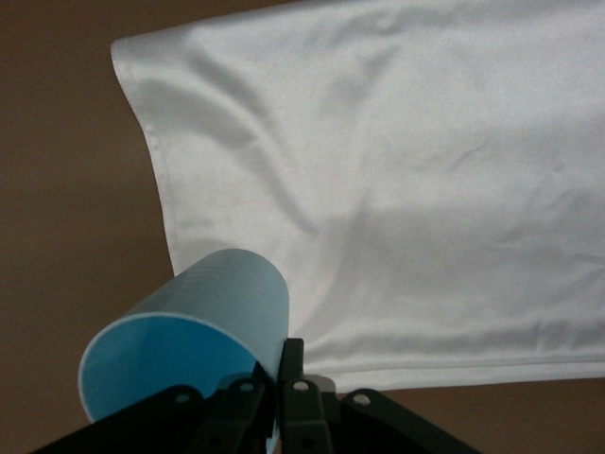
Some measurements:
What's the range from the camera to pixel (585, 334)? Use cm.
Approx. 32.7 cm.
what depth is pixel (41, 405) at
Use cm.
Approx. 41.3 cm.
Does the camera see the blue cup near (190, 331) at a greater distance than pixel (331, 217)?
No.
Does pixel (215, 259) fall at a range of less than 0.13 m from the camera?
No.
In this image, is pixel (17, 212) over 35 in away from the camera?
No.
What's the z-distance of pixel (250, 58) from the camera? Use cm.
Approx. 30.2 cm.
